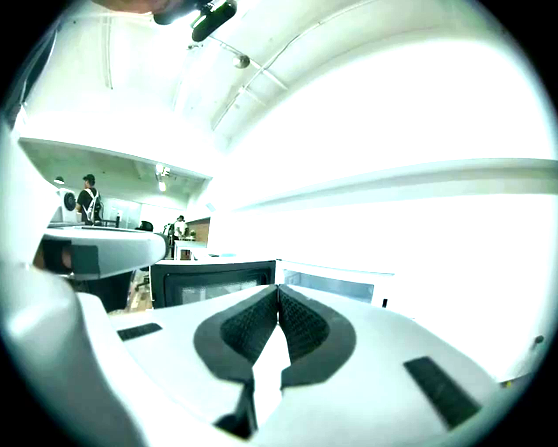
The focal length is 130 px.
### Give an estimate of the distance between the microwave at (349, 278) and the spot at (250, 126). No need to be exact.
Somewhere around 2.3 metres.

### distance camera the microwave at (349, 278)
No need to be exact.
Around 0.3 metres.

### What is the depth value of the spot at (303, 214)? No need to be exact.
Roughly 1.1 metres from the viewpoint.

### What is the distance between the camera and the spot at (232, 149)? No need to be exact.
2.2 metres.

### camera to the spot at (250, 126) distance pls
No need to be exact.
1.8 metres.

